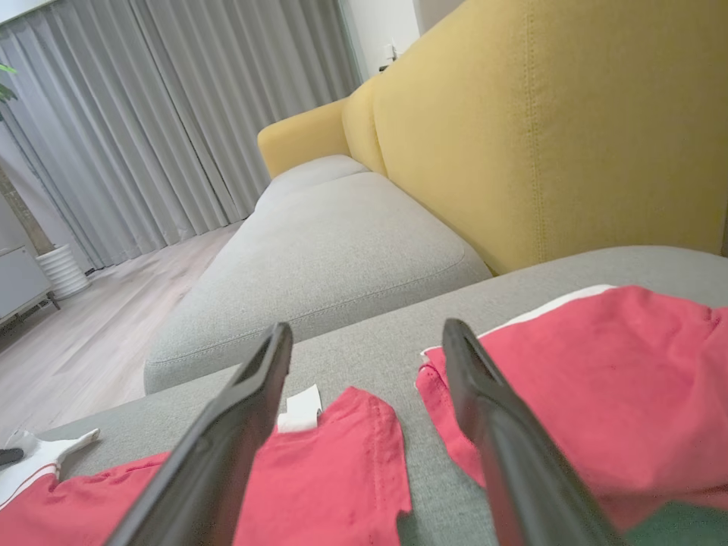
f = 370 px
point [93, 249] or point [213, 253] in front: point [213, 253]
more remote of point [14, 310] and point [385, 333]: point [14, 310]
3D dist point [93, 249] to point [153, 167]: 3.2 ft
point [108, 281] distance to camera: 9.4 ft
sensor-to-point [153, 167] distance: 10.9 ft
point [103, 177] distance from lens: 10.8 ft
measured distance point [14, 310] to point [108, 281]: 2.3 ft
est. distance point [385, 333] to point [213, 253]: 8.3 ft
